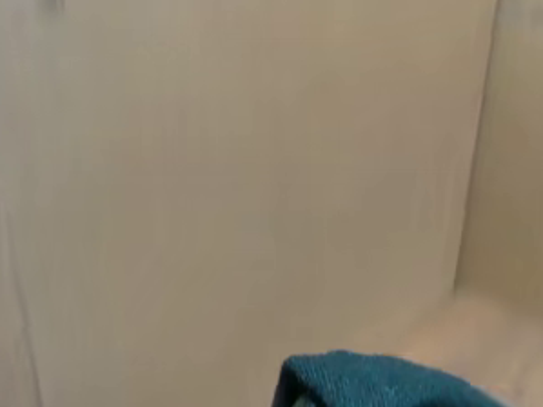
Question: Give a pixel on a dark cloth, and its distance along the optical axis in millimetres.
Answer: (x=391, y=397), 80 millimeters

